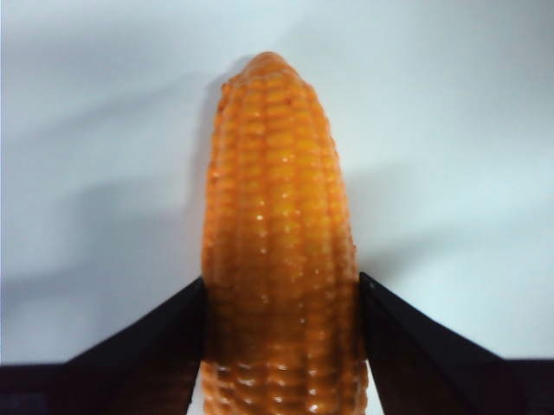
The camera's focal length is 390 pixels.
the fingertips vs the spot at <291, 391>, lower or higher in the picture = higher
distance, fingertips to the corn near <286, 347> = 3 cm
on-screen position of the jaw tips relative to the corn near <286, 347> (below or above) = above
